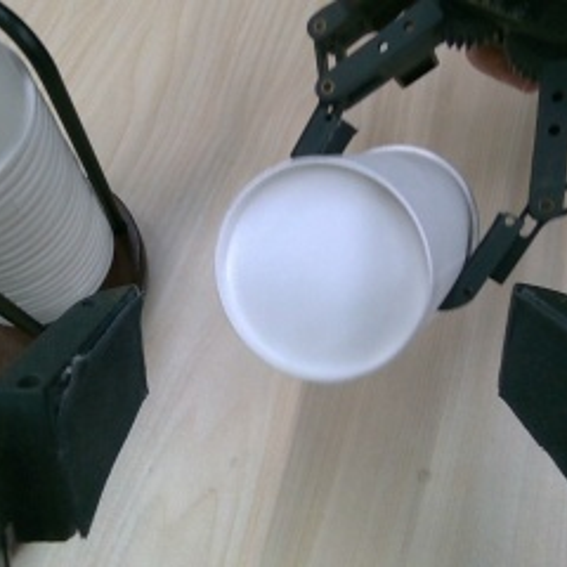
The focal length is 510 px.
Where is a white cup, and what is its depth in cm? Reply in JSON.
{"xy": [348, 232], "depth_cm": 12.4}
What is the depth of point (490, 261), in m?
0.170
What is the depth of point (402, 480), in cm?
22.6
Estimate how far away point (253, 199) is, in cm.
12.9
